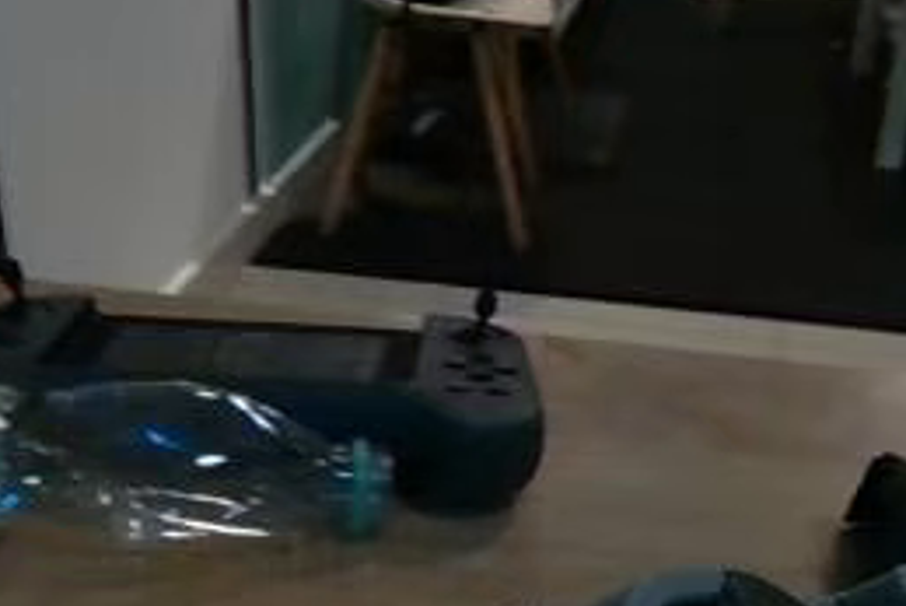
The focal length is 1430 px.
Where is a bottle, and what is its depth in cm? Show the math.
Position in the image: (145, 460)
Endpoints: (102, 384), (109, 534)
Size in pixels = sqrt((109 - 102)**2 + (534 - 384)**2) = 150 px
Actual size ~ 4.3 cm
Distance = focal length * actual size / size in pixels = 1430 * 4.3 / 150 = 41.0 cm
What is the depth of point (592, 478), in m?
0.450
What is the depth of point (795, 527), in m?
0.433
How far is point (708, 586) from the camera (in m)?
0.105
